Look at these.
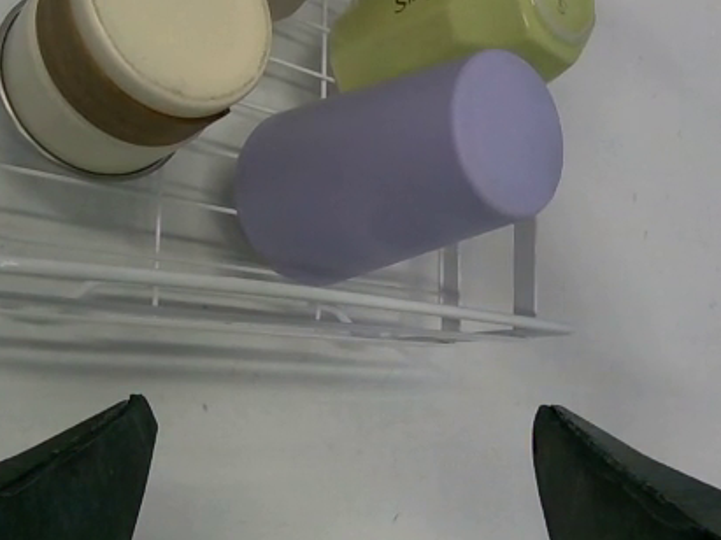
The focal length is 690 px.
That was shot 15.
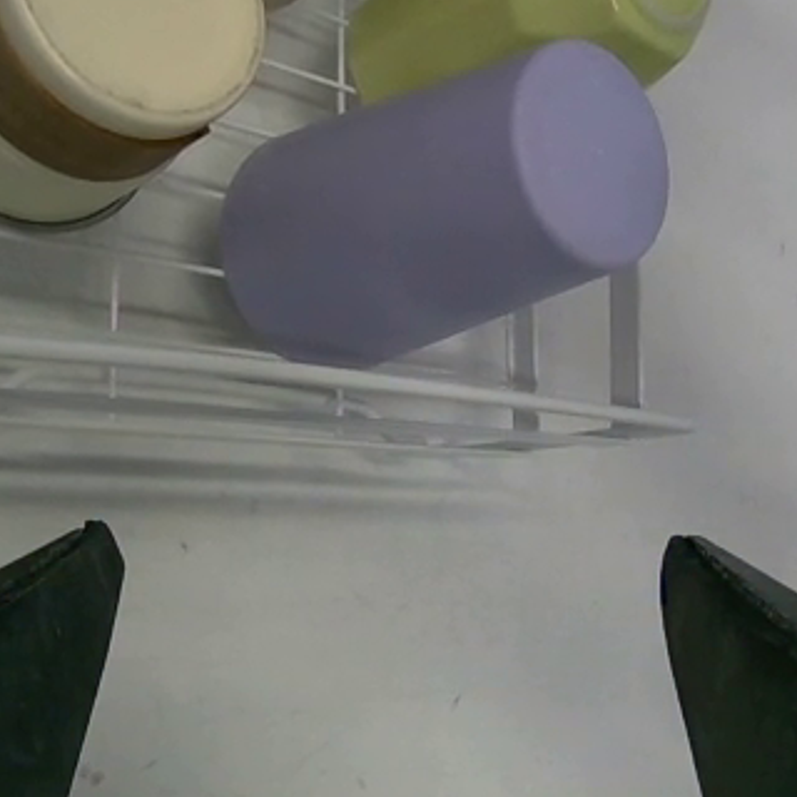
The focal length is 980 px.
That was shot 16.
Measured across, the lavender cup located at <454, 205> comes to 67mm.
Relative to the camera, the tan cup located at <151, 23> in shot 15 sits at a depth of 205mm.
